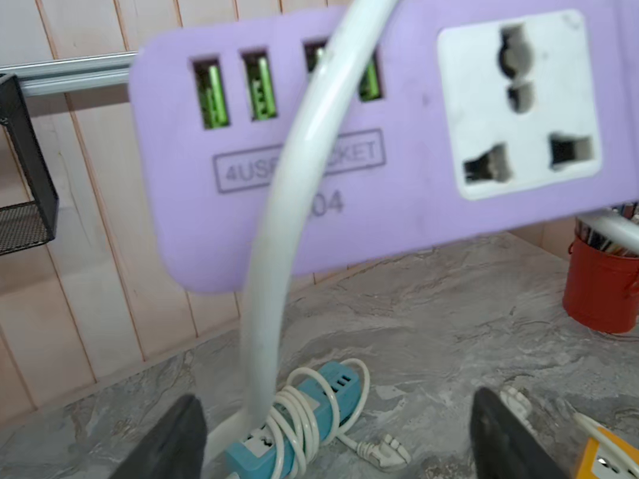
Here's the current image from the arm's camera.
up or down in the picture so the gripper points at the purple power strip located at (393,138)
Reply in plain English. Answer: To point straight at the purple power strip located at (393,138), the robot's hand shifts in its camera picture up.
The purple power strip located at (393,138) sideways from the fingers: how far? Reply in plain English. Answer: The TCP must translate sideways to align with the purple power strip located at (393,138), by 1.1cm to the right.
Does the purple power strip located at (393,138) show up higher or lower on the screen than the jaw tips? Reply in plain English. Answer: The purple power strip located at (393,138) is higher in the image.
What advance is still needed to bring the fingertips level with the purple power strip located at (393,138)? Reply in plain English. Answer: The remaining forward travel before the fingers are even with the purple power strip located at (393,138) is 1.3cm.
